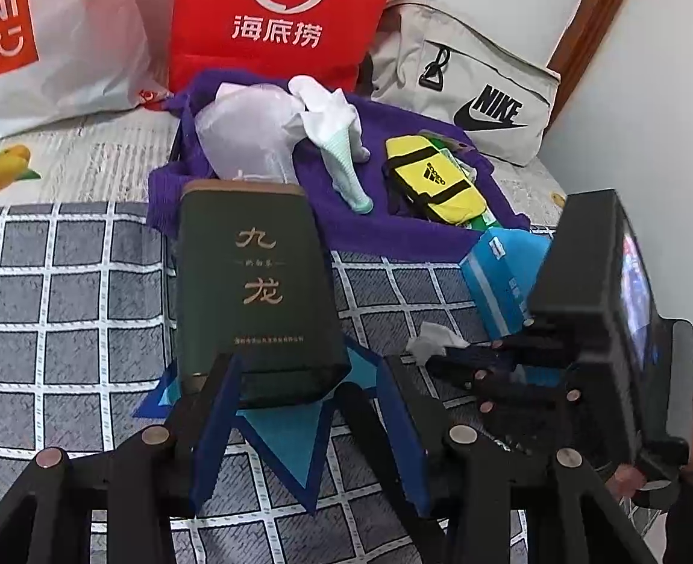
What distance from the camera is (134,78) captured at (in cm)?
28.9

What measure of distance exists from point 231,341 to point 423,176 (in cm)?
24.9

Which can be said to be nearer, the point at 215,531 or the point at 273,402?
the point at 215,531

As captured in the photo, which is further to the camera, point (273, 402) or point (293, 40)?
point (293, 40)

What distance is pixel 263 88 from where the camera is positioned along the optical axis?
0.282 meters

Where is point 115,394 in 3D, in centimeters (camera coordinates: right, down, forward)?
(-12.5, 6.4, 16.9)

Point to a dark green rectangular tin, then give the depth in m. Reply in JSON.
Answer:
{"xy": [253, 297], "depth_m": 0.168}

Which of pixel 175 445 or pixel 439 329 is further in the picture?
pixel 439 329

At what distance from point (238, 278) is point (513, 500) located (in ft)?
0.481

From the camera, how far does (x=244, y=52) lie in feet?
1.096

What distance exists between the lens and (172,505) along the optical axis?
6.0 centimetres

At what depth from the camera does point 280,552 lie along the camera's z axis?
0.500ft

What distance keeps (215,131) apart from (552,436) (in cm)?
30.9

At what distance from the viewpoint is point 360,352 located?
9.57 inches

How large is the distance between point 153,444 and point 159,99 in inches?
15.32

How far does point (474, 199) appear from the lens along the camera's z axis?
0.323 m

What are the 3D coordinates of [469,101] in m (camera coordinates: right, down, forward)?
(0.168, -0.236, 0.432)

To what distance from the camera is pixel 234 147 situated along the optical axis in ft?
0.890
